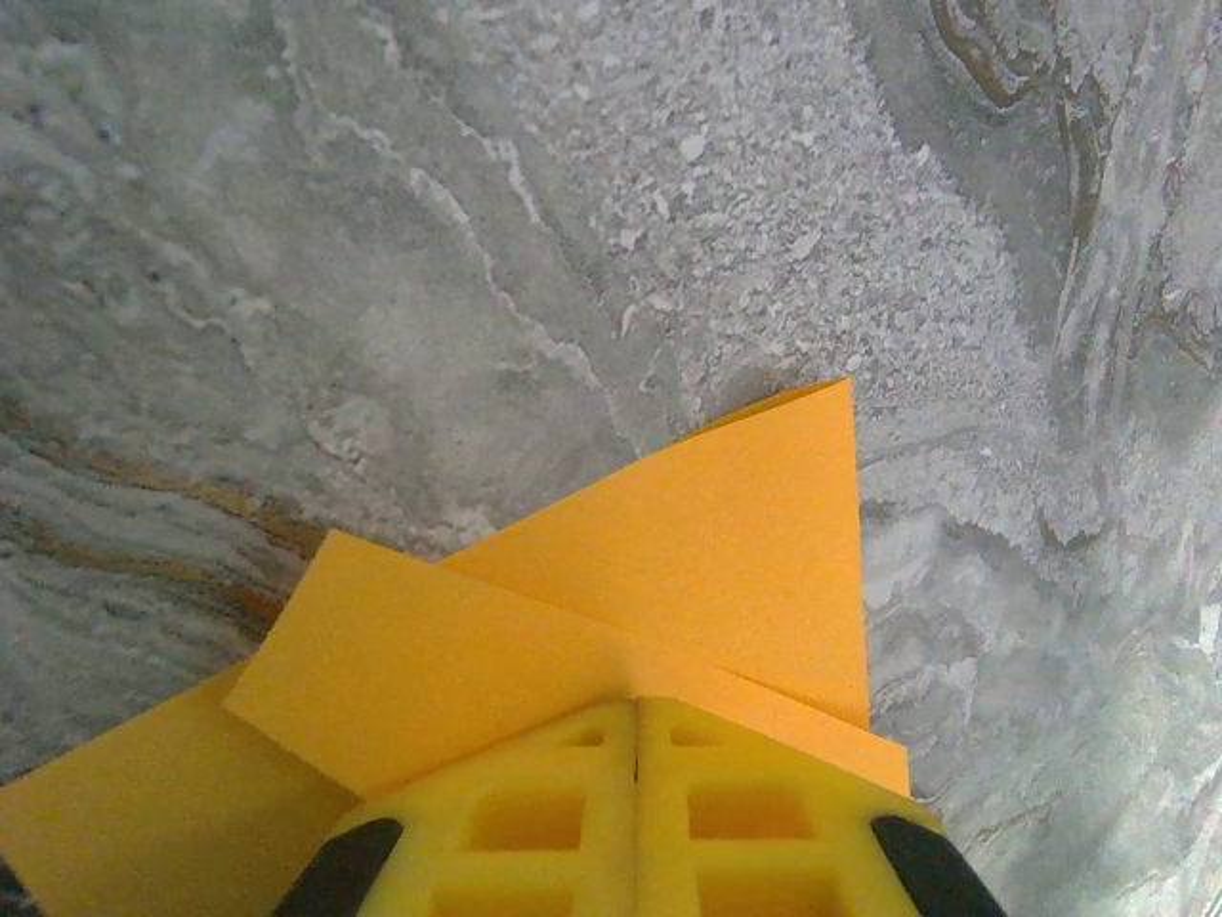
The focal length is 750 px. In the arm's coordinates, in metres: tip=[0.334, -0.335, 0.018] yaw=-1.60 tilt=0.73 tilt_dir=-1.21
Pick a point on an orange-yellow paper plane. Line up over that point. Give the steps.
Orange-yellow paper plane: pixel (694, 577)
Spot straight below the gripper: (622, 735)
Error right in the image ≈ 0.008 m
Error up in the image ≈ 0.020 m
Image right, in the arm's axes = (cos(yaw), sin(yaw)) = (cos(-1.60), sin(-1.60)) = (-0.029, -1.000)
Image up, in the arm's axes = (-sin(yaw), cos(yaw)) = (1.000, -0.029)
Move = error right × image right + error up × image up = 0.008 × (-0.029, -1.000) + 0.020 × (1.000, -0.029) = (0.020, -0.009) m
New position = tip + move = (0.334, -0.335) + (0.020, -0.009) = (0.354, -0.344) m
Length of the move = √(0.020² + (-0.009)²) = 0.022 m
Already lined up (within 0.02 m)? 0.022 ≥ 0.02, so no
